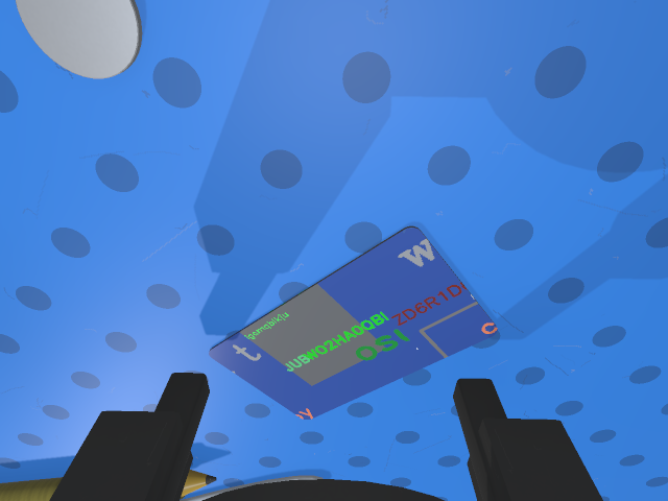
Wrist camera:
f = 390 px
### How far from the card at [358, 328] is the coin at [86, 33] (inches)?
approximately 4.1 inches

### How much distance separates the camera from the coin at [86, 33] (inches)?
approximately 3.1 inches

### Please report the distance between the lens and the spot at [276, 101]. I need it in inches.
approximately 3.5 inches

